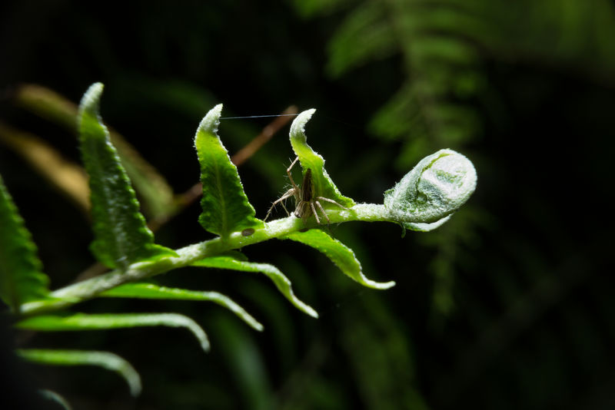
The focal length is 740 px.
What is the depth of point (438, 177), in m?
0.104
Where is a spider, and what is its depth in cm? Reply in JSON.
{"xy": [304, 198], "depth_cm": 11.2}
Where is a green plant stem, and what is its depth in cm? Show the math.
Position in the image: (199, 252)
Edge pixels: (21, 308), (408, 219)
Span in the image = √((408 - 21)² + (308 - 219)²) = 397 px
Real span ≈ 6.0 cm
Depth = focal length · real span / span in the image = 740 · 6.0 / 397 = 11.2 cm
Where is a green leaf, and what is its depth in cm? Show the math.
Position in the image: (114, 322)
Edge pixels: (18, 322), (201, 328)
Span in the image = √((201 - 18)² + (328 - 322)²) = 183 px
Real span ≈ 3.0 cm
Depth = focal length · real span / span in the image = 740 · 3.0 / 183 = 12.1 cm
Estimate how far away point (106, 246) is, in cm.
11.1
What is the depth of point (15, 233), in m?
0.110
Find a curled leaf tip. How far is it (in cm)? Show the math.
Position in the image: (433, 188)
Edge pixels: (390, 213), (473, 165)
Span in the image = √((473 - 390)² + (213 - 165)²) = 96 px
Real span ≈ 1.3 cm
Depth = focal length · real span / span in the image = 740 · 1.3 / 96 = 10.0 cm
